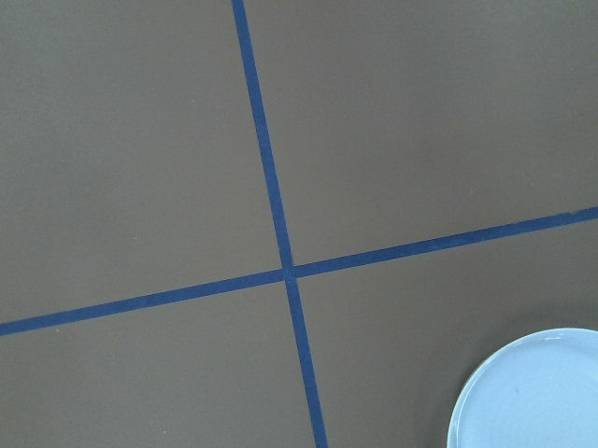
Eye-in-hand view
Operator: If I'm looking through this camera, how far away is pixel (301, 114) in centimeters? Round it.
Robot: From where the picture was taken, pixel (301, 114) is about 37 centimeters away.
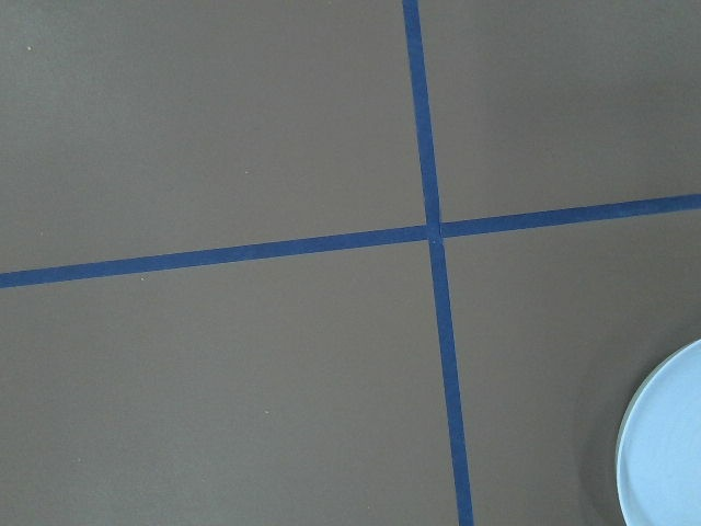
Operator: If I'm looking through this camera, how far away is pixel (71, 465) in centimeters? Round it.
Robot: From where the picture was taken, pixel (71, 465) is about 36 centimeters away.
